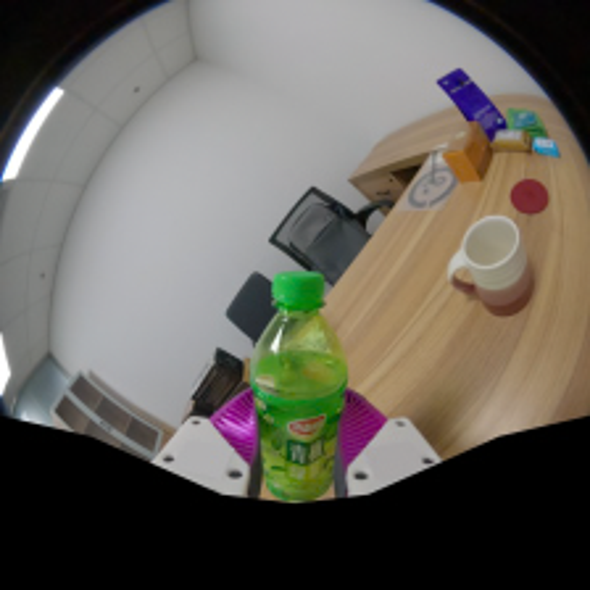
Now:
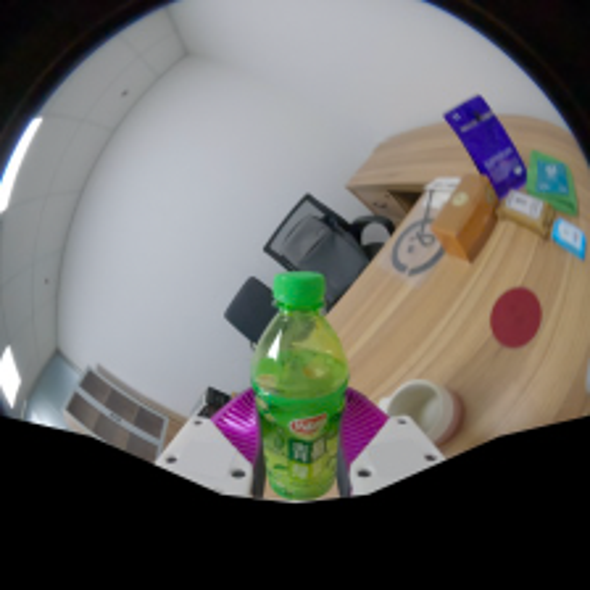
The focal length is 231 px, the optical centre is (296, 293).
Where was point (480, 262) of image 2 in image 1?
[488, 178]
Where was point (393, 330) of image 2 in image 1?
[429, 244]
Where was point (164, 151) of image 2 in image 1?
[170, 149]
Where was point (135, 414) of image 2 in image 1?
[127, 425]
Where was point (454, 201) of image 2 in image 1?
[456, 137]
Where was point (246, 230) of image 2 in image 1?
[249, 227]
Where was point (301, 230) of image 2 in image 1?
[308, 216]
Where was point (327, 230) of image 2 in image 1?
[334, 216]
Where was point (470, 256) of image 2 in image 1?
[479, 174]
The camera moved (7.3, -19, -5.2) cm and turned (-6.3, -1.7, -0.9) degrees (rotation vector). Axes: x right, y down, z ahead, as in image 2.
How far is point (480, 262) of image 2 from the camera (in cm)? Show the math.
In image 1: (488, 178)
Lens distortion: too large to triangulate
Depth by eye ≈ 28.4 cm
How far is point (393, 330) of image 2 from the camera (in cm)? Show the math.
In image 1: (429, 244)
Lens distortion: too large to triangulate
Depth by eye ≈ 39.0 cm
